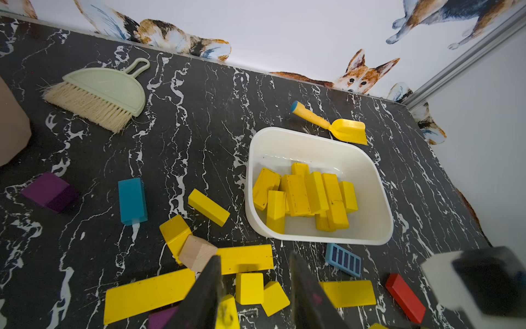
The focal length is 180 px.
Query: Tell which is farther away: the white bin or the yellow cube.
Result: the white bin
